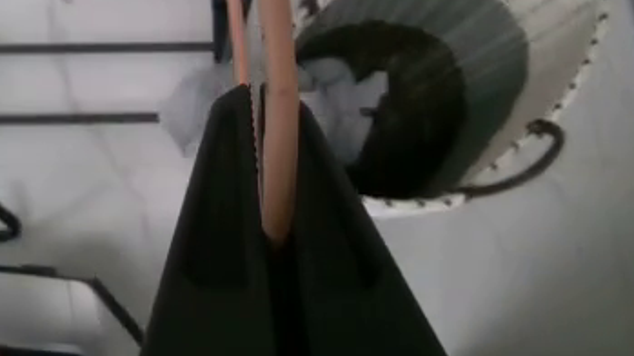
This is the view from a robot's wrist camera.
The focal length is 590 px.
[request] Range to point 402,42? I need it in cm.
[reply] About 106.7 cm.
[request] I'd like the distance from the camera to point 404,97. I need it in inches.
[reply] Its depth is about 45.1 in.
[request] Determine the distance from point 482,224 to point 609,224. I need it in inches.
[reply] Best guess: 9.8 in.
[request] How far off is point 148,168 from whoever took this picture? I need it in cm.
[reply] Estimated at 107.8 cm.
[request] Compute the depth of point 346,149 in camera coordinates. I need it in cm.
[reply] Maybe 109.5 cm.
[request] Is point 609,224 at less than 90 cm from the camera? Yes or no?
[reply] no
